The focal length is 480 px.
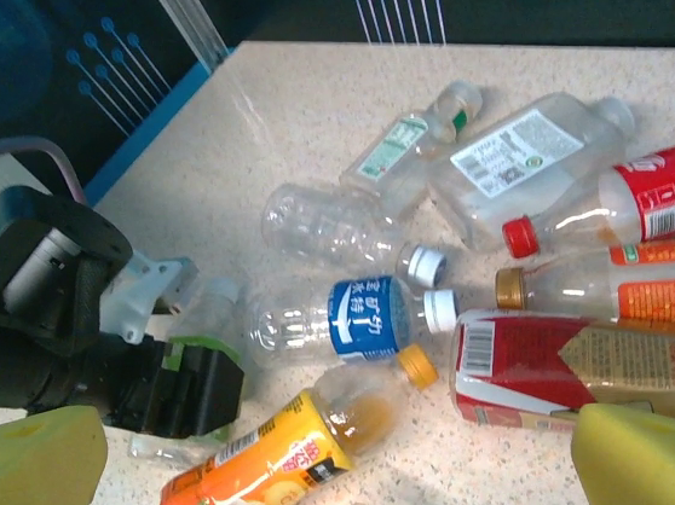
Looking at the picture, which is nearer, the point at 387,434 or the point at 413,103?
the point at 387,434

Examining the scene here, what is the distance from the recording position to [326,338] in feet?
1.135

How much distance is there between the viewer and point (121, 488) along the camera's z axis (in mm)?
387

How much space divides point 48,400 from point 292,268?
9.66 inches

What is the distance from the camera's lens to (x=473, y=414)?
29.6cm

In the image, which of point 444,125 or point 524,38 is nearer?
point 444,125

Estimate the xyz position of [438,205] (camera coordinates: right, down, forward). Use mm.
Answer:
(89, -41, 418)

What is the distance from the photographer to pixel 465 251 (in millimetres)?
405

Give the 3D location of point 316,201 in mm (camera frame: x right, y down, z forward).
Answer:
(-18, -44, 406)

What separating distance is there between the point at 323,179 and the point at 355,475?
303 mm

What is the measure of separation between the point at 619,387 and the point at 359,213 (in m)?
0.224

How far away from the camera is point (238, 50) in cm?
77.1

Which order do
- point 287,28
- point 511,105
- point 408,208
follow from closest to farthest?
point 408,208, point 511,105, point 287,28

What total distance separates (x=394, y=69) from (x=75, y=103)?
0.458m

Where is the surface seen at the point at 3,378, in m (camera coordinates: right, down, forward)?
(-0.170, 0.064, 0.235)

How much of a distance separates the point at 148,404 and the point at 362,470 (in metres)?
0.153

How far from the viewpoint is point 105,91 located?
704 mm

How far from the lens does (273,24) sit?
0.713 metres

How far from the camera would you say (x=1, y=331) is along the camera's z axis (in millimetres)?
233

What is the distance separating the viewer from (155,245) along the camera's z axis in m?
0.555

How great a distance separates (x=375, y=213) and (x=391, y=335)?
118 mm

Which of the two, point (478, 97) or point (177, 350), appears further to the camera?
point (478, 97)

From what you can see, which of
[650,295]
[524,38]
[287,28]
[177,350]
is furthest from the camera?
[287,28]
